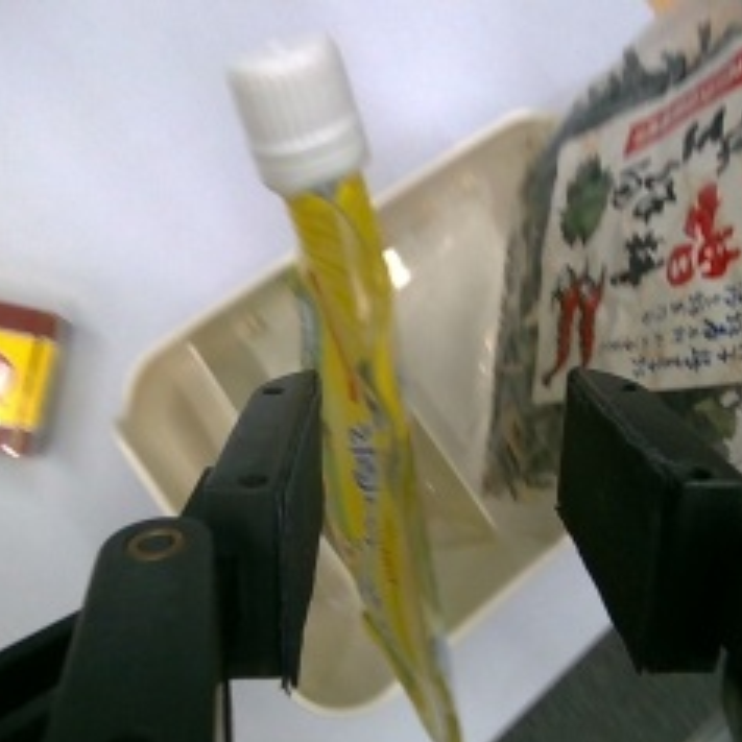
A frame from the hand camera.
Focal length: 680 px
What would you say the width of the white cap is? Tell me briefly. -> Close to 0.8in.
